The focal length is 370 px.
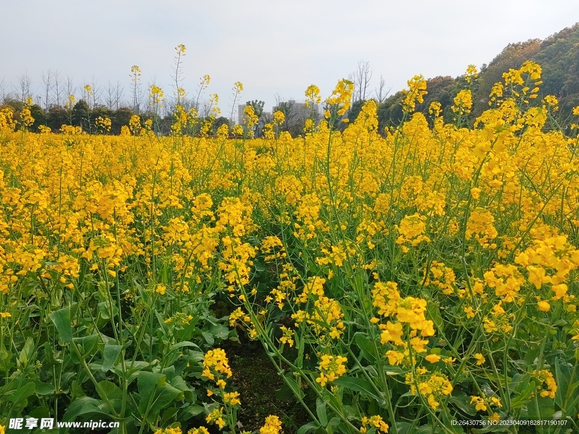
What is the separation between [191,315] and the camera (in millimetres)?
2297

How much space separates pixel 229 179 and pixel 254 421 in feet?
10.7

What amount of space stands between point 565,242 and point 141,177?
5148 mm

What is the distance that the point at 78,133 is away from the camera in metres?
8.95

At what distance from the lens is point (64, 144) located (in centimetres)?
689

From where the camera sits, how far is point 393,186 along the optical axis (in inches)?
111

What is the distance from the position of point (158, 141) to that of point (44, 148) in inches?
128

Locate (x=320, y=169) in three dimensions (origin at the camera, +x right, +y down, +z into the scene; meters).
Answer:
(0.35, -0.52, 4.03)

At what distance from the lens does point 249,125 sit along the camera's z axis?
19.6ft

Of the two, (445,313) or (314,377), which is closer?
(314,377)

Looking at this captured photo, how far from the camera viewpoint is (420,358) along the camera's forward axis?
190cm

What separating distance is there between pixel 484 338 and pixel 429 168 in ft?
10.3

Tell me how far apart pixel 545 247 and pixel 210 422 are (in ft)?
5.90

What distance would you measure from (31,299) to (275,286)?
207cm

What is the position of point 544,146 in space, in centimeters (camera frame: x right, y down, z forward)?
(191, -53, 275)

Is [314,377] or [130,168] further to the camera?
[130,168]

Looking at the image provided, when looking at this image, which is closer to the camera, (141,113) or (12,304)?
(12,304)

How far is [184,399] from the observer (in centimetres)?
205

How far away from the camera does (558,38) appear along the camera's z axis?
2036 cm

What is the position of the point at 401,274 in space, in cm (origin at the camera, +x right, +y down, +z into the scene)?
(82, 42, 266)

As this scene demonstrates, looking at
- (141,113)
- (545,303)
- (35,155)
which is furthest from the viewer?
(141,113)

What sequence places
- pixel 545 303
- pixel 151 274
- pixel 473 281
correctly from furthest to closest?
pixel 151 274, pixel 473 281, pixel 545 303

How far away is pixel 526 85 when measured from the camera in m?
3.19
